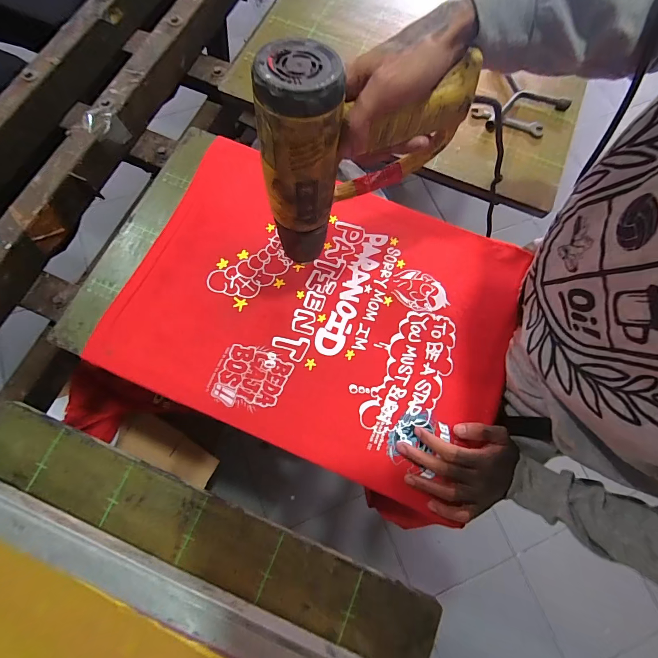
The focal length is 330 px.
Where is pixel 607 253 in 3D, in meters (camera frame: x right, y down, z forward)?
(0.241, -0.065, 0.285)

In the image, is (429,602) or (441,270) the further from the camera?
(441,270)

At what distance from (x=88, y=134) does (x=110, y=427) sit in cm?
83.3

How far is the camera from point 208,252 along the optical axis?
19.35 inches

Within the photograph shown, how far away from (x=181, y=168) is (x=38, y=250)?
0.237 metres

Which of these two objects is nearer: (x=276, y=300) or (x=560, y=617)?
(x=276, y=300)

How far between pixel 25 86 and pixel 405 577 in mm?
1548

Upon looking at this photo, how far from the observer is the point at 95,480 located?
0.402 metres

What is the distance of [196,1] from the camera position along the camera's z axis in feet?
1.866

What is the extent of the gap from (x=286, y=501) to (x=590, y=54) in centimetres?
130.9

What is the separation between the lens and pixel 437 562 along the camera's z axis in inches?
45.53

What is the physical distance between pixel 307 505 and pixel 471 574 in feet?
2.014

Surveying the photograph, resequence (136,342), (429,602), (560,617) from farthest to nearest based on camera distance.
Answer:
(560,617) > (136,342) > (429,602)

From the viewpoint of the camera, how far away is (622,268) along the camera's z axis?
0.268m

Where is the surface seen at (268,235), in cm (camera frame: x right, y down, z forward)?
(-9.3, -14.2, 50.3)

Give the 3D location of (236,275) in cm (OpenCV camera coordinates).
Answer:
(-13.6, -7.8, 48.6)

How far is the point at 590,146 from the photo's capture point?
0.497 metres

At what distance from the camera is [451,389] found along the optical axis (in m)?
0.452

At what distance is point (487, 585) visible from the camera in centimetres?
113.9

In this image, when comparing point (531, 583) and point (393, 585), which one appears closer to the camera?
point (393, 585)

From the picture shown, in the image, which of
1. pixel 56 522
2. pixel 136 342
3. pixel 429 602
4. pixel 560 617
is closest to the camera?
pixel 56 522

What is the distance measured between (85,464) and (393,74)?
0.528 meters

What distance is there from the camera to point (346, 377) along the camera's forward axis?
1.490ft
